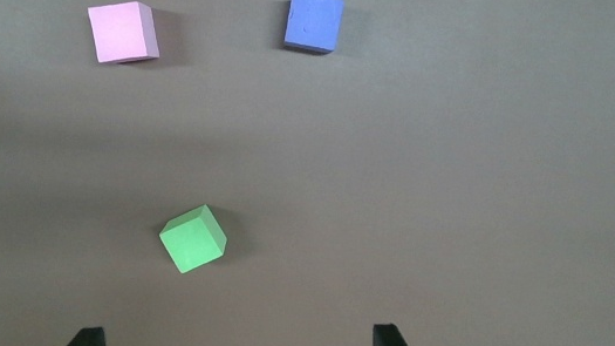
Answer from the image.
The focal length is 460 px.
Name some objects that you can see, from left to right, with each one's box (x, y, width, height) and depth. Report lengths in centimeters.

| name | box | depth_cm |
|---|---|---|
| pink cube | [88, 1, 71, 62] | 51.8 |
| green cube | [159, 205, 68, 68] | 56.5 |

